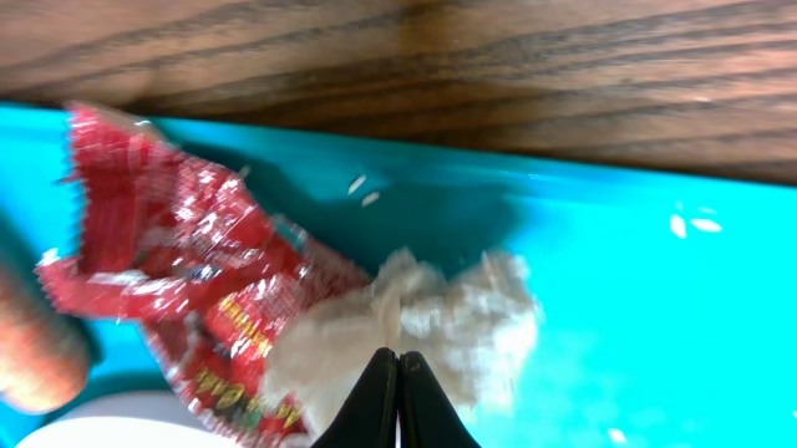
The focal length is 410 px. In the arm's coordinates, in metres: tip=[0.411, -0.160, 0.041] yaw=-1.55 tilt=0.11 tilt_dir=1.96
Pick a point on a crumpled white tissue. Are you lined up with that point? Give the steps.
Crumpled white tissue: pixel (436, 325)
Where the gripper would land: (402, 324)
Gap right in the image ≈ 0.009 m
Gap up in the image ≈ 0.001 m
Image right, in the arm's axes = (cos(yaw), sin(yaw)) = (cos(-1.55), sin(-1.55)) = (0.021, -1.000)
Image up, in the arm's axes = (-sin(yaw), cos(yaw)) = (1.000, 0.021)
Move = gap right * image right + gap up * image up = 0.009 * (0.021, -1.000) + 0.001 * (1.000, 0.021) = (0.001, -0.009) m
Goal = tip + move = (0.411, -0.160) + (0.001, -0.009) = (0.412, -0.169) m
Distance to move = sqrt(0.001^2 + (-0.009)^2) = 0.009 m
Lined up (within 0.02 m)? 0.009 < 0.02, so yes
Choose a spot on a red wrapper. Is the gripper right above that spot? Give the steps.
Red wrapper: pixel (188, 274)
Where the gripper would land: (402, 324)
Gap right in the image ≈ -0.064 m
Gap up in the image ≈ 0.005 m
Image right, in the arm's axes = (cos(yaw), sin(yaw)) = (cos(-1.55), sin(-1.55)) = (0.021, -1.000)
Image up, in the arm's axes = (-sin(yaw), cos(yaw)) = (1.000, 0.021)
Move = gap right * image right + gap up * image up = -0.064 * (0.021, -1.000) + 0.005 * (1.000, 0.021) = (0.004, 0.064) m
Goal = tip + move = (0.411, -0.160) + (0.004, 0.064) = (0.415, -0.096) m
Distance to move = sqrt(0.004^2 + 0.064^2) = 0.064 m
Lined up (within 0.02 m)? 0.064 >= 0.02, so no
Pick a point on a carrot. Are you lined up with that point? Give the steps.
Carrot: pixel (37, 349)
Where the gripper would land: (402, 324)
Gap right in the image ≈ -0.134 m
Gap up in the image ≈ -0.034 m
Image right, in the arm's axes = (cos(yaw), sin(yaw)) = (cos(-1.55), sin(-1.55)) = (0.021, -1.000)
Image up, in the arm's axes = (-sin(yaw), cos(yaw)) = (1.000, 0.021)
Move = gap right * image right + gap up * image up = -0.134 * (0.021, -1.000) + (-0.034) * (1.000, 0.021) = (-0.037, 0.133) m
Goal = tip + move = (0.411, -0.160) + (-0.037, 0.133) = (0.374, -0.027) m
Distance to move = sqrt((-0.037)^2 + 0.133^2) = 0.138 m
Lined up (within 0.02 m)? 0.138 >= 0.02, so no
